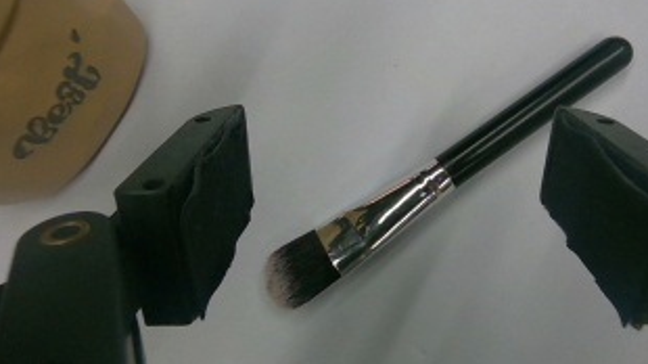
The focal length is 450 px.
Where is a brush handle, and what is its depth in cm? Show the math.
Pixel: (490, 141)
Endpoints: (448, 171), (627, 44)
Apparent size = √((627 − 448)² + (171 − 44)²) = 219 px
Physical size ≈ 7.2 cm
Distance from the camera = focal length × physical size / apparent size = 450 × 7.2 / 219 = 14.8 cm
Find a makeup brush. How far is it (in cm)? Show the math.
Pixel: (320, 256)
Endpoints: (270, 289), (631, 57)
Apparent size = √((631 − 270)² + (289 − 57)²) = 429 px
Physical size ≈ 13.8 cm
Distance from the camera = focal length × physical size / apparent size = 450 × 13.8 / 429 = 14.5 cm
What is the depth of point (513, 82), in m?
0.153
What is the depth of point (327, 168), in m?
0.152
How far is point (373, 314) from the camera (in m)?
0.144
